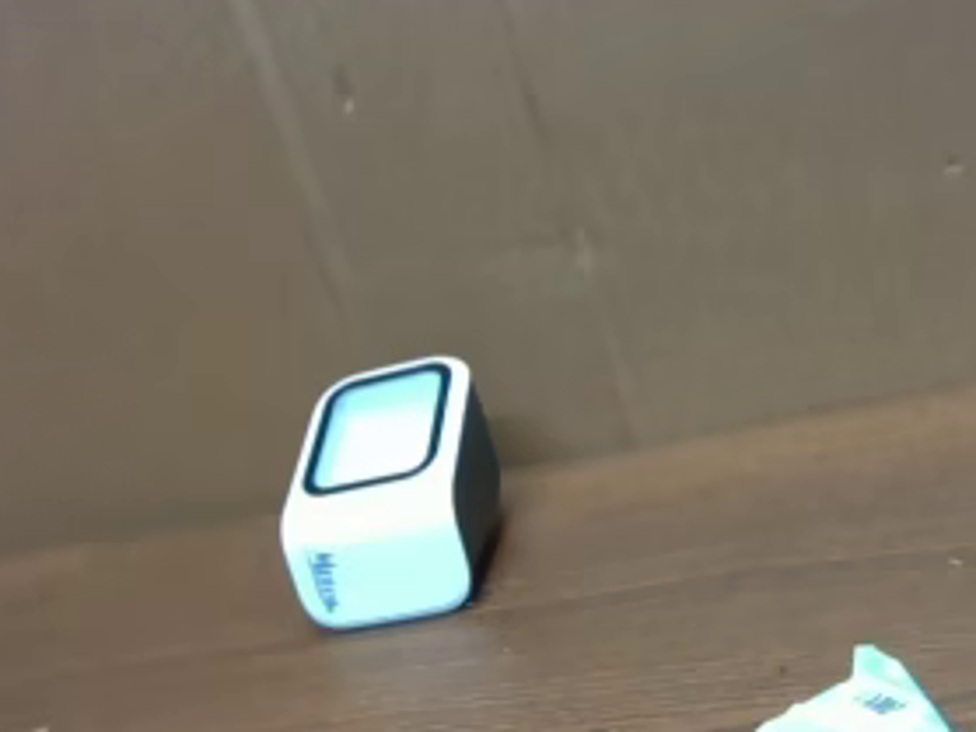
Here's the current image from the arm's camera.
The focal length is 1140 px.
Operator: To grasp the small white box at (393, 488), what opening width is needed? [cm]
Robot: 10.8 cm
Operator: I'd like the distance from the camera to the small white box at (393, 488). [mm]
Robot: 530 mm
